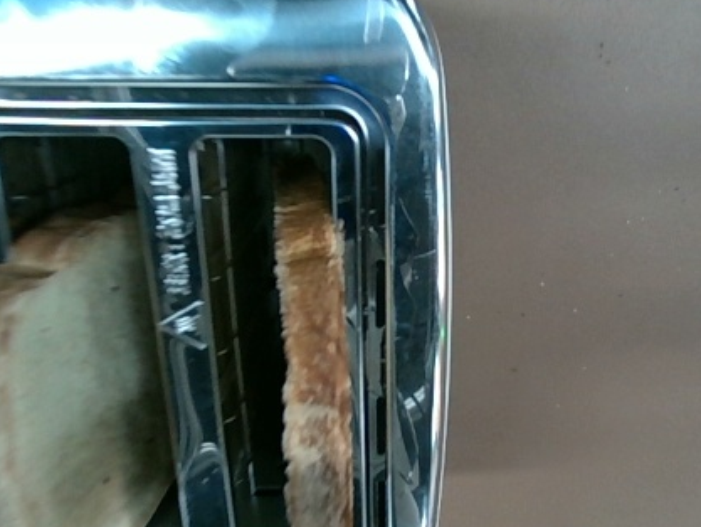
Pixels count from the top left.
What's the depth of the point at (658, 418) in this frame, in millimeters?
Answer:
Estimated at 398 mm.
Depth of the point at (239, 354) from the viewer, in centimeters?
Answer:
Close to 20.8 cm.
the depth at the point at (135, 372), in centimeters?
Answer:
Close to 21.2 cm.
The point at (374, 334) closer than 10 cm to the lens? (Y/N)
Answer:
N
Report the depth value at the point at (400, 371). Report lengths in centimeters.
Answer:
19.2 cm from the camera.
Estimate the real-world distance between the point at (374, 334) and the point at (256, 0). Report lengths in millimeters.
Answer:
Looks like 91 mm.
